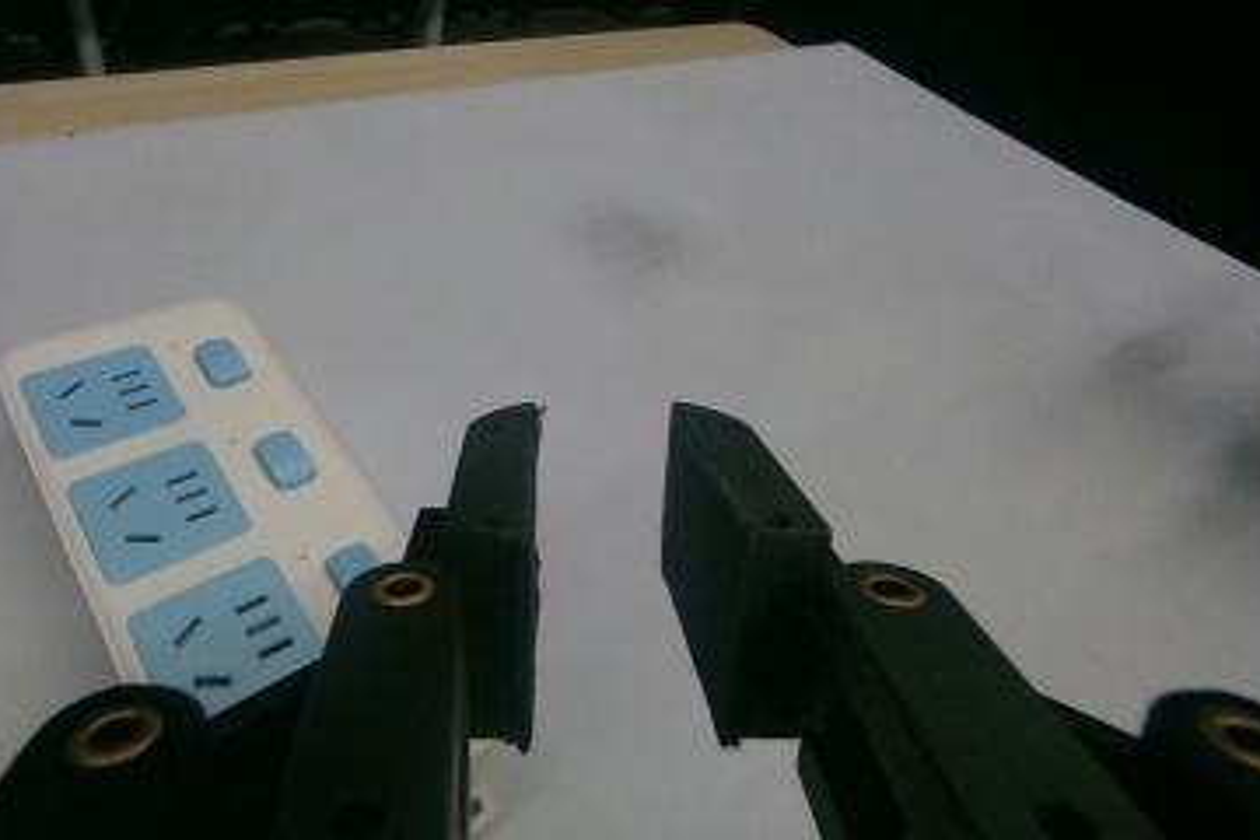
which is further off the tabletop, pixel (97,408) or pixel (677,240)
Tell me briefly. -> Pixel (97,408) is higher.
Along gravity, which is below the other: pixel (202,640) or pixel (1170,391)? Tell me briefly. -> Pixel (1170,391) is lower.
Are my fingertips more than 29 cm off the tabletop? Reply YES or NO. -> NO
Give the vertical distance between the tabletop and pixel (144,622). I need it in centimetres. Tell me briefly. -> It's 3.2 cm up.
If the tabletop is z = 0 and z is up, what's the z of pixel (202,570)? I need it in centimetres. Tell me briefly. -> Its height is 3.1 cm.
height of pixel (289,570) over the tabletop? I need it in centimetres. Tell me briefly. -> Its height is 3.1 cm.
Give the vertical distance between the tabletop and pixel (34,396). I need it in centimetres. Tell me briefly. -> It's 3.2 cm up.
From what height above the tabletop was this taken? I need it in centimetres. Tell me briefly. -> It's 20.2 cm up.
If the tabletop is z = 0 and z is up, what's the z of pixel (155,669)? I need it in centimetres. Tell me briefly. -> It's 3.2 cm up.
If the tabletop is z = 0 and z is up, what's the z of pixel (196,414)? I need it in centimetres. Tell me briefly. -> Its height is 3.1 cm.
